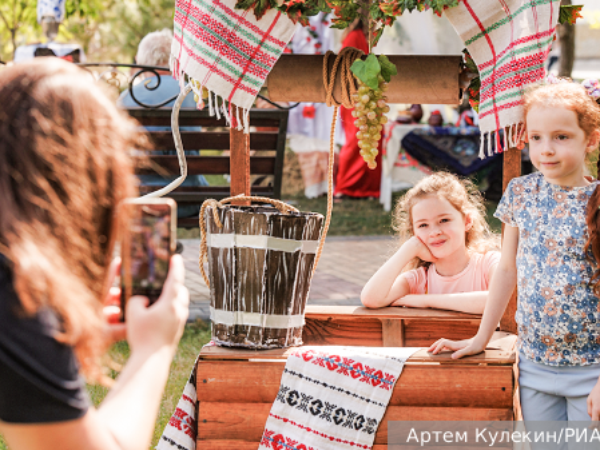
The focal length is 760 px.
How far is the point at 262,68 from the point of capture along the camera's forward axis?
7.82 ft

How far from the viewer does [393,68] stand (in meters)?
2.29

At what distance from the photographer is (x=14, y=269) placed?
101 cm

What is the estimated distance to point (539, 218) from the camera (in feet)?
7.13

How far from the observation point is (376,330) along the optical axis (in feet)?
8.97

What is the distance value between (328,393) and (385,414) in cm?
18

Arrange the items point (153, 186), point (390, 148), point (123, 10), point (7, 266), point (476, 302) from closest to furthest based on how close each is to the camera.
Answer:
point (7, 266)
point (476, 302)
point (153, 186)
point (390, 148)
point (123, 10)

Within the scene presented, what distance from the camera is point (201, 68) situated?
2.35m

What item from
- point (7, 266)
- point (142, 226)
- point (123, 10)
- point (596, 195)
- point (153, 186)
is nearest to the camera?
point (7, 266)

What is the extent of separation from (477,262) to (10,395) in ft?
6.97

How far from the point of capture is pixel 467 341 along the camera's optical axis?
229 cm

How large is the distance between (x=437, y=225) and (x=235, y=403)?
103 centimetres

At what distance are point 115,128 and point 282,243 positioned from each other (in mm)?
1137

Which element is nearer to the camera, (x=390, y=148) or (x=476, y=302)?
(x=476, y=302)

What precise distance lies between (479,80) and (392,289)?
2.67 feet

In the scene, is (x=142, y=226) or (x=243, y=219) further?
(x=243, y=219)

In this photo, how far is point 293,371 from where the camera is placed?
7.31ft

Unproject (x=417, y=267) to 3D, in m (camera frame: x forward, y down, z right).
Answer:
(2.97, 0.17, 0.46)

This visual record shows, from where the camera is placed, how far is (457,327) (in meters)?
2.65

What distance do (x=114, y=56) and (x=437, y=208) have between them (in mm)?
13068

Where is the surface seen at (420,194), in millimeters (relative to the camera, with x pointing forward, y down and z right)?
(2860, -116, 455)

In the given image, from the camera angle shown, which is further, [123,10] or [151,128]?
[123,10]

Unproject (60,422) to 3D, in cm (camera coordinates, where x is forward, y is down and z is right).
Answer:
(103, 27, -33)
